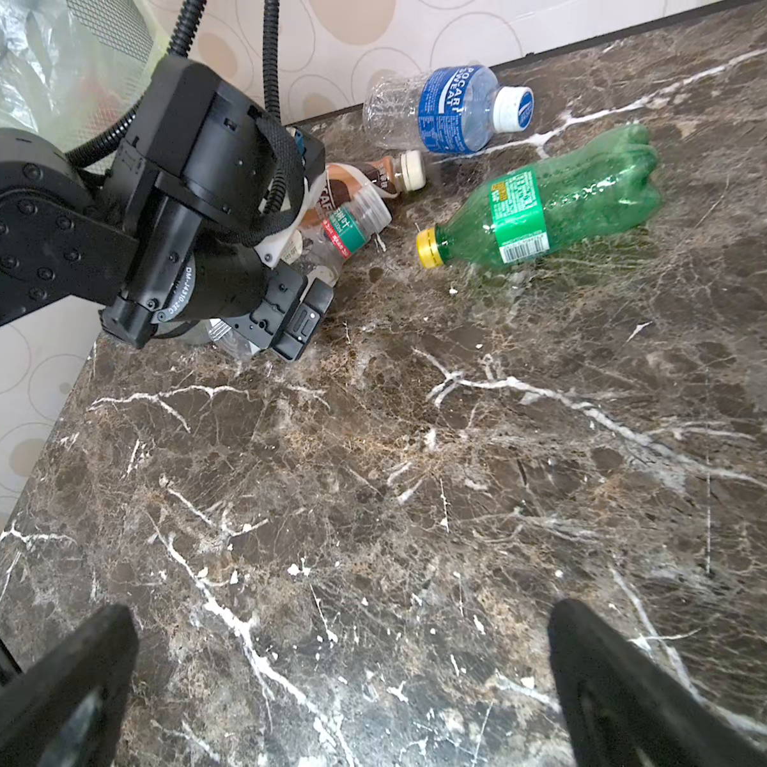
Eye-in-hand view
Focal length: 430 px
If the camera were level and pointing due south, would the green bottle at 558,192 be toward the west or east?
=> west
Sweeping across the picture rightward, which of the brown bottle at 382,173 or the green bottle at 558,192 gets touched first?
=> the brown bottle
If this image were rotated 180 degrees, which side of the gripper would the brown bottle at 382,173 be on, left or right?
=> left
